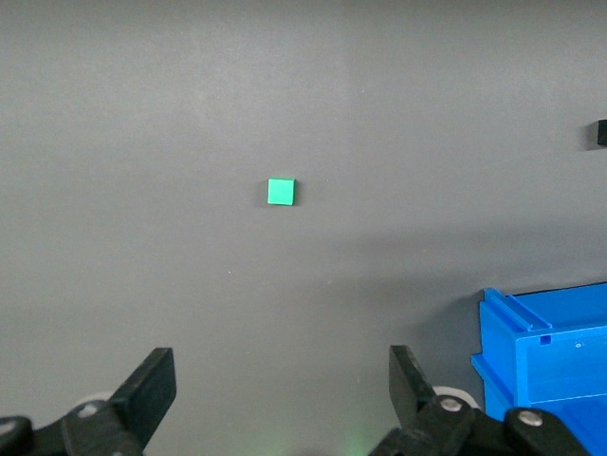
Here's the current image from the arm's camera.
Along the gripper's pointing direction, how far is the fingertip plane from the green cube?
=> around 14.6 inches
Operator question: how far should I jog the arm left/right and up/down to center on the green cube?
=> left 1.0 inches, then up 3.7 inches
